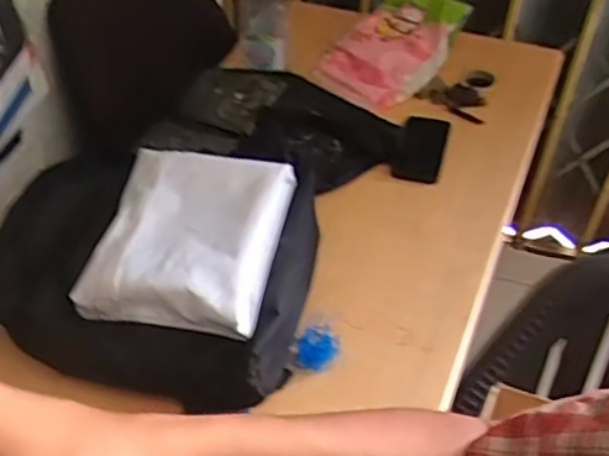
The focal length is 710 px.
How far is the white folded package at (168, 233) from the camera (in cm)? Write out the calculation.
Edges: (77, 312), (293, 168)
Real size ≈ 32.5 cm
Apparent size = √((293 − 77)² + (312 − 168)²) = 260 px
Distance from the camera = focal length × real size ÷ apparent size = 710 × 32.5 ÷ 260 = 88.8 cm
